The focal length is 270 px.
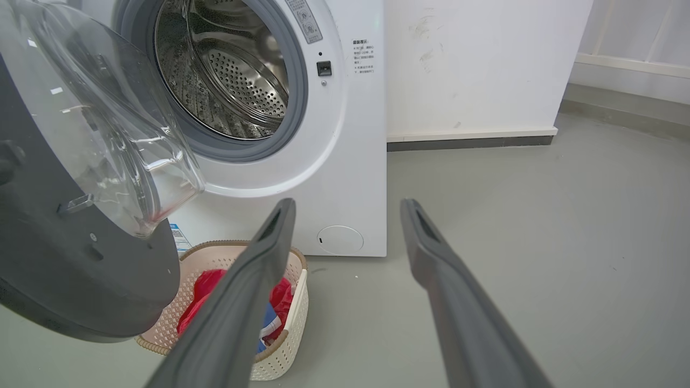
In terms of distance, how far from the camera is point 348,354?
20.70 inches

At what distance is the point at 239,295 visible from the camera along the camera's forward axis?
70 mm

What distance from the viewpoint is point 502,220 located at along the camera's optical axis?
0.76 m

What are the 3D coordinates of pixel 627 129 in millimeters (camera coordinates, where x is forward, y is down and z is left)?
(1083, -260, -1220)

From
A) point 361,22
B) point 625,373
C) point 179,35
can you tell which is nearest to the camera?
point 361,22

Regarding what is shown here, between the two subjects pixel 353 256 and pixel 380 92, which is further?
pixel 353 256

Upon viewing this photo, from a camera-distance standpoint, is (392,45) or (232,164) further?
(392,45)

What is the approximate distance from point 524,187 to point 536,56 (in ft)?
1.45

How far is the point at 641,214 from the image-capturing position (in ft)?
2.35

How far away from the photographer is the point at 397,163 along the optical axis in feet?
3.48

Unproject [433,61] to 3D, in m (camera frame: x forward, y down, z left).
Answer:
(0.916, -0.445, -0.316)

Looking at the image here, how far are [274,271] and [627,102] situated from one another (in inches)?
69.27

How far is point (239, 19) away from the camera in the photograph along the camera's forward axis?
0.71 m

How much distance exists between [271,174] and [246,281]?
0.51m

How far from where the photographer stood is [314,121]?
48.2 cm

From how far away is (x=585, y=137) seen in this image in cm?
106.4

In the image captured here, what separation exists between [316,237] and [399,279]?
0.743 ft

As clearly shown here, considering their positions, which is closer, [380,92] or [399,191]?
[380,92]

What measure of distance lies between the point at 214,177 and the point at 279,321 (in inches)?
13.10

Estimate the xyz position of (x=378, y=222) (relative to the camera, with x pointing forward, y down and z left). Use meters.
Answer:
(0.596, 0.072, -0.081)

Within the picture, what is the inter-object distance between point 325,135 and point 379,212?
0.20m

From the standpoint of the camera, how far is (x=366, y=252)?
663mm

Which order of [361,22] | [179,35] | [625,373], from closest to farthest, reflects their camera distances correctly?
[361,22] → [625,373] → [179,35]
